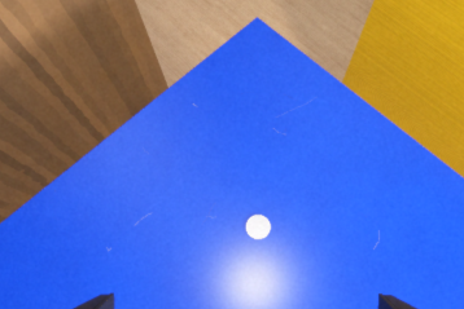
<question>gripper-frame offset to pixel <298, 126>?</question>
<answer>It needs 5.2 cm right, 9.1 cm up and 22.6 cm forward.</answer>
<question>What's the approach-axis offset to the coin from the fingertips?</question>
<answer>18.5 cm.</answer>
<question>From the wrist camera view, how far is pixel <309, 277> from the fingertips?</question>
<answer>Approximately 18.3 cm.</answer>
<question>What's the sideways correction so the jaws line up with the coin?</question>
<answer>My estimate is 1.0 cm right.</answer>
